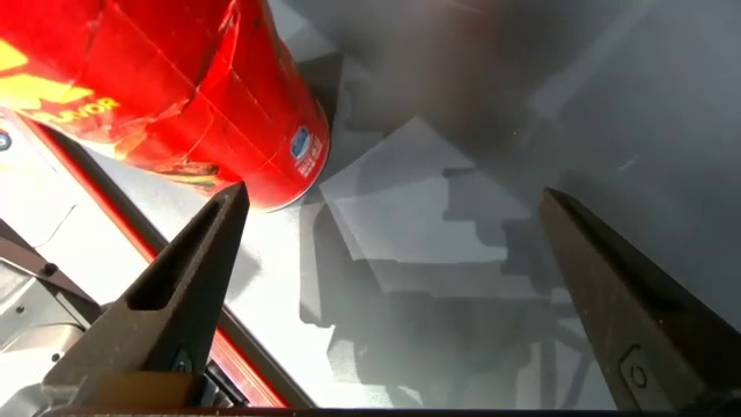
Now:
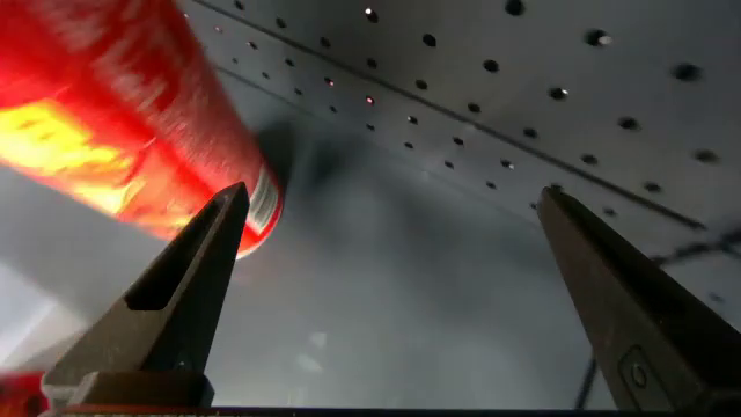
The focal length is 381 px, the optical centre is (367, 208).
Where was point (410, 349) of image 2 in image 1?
[649, 123]
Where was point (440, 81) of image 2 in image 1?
out of view
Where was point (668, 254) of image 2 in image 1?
out of view
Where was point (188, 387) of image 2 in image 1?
on the gripper
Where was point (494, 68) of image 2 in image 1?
out of view
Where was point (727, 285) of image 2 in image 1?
out of view
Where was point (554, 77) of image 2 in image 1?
out of view
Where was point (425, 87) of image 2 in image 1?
out of view
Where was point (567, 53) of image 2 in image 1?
out of view
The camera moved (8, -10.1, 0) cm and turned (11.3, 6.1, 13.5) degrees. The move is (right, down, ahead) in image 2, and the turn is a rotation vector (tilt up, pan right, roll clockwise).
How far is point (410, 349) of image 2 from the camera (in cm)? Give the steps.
Match in image 1: (649, 123)
Lens distortion: small
With the camera's turn undone = (649, 123) rotated by (-11.3, -6.1, -13.5) degrees = (566, 150)
Parallax in y = 150 - 349 = -199 px
Pixels from centre = 150 - 208 = -58 px
Depth = (focal length * move down - pixels from centre * move ahead) / parallax = (381 * (-10.1) - (-58) * 0) / (-199) = (-3848.1 - 0) / (-199) = -3848.1 / (-199) = 19.3 cm
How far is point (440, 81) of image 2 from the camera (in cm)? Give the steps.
Match in image 1: out of view, so can't triangulate
Depth by eye: about 16.1 cm
